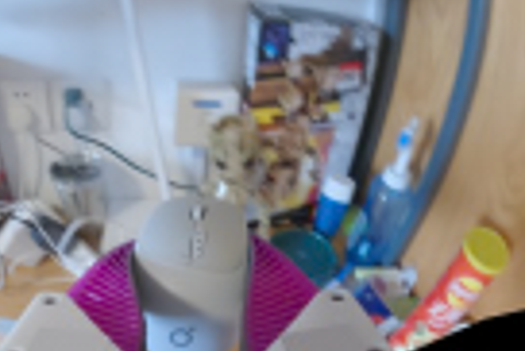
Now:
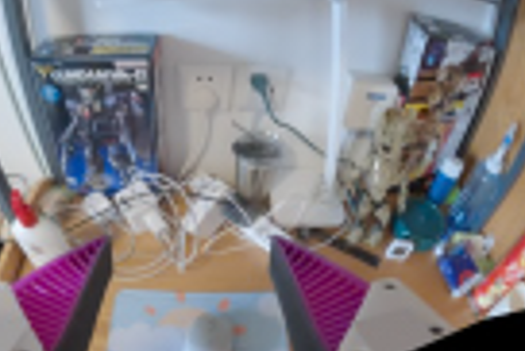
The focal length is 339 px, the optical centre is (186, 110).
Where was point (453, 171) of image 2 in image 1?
[340, 193]
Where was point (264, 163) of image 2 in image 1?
[82, 186]
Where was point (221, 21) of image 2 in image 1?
[31, 33]
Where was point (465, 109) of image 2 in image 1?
[345, 114]
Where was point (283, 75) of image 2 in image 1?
[101, 88]
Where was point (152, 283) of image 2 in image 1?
out of view
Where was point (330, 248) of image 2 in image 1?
hidden
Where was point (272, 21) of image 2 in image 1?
[80, 28]
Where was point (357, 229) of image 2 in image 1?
hidden
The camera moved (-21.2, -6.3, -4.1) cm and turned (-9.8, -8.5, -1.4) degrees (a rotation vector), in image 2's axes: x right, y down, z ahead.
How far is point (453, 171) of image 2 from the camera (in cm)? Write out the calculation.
In image 1: (340, 193)
Lens distortion: too large to triangulate
Estimated depth ≈ 48.1 cm
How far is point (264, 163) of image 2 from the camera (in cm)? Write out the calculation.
In image 1: (82, 186)
Lens distortion: too large to triangulate
Estimated depth ≈ 52.7 cm
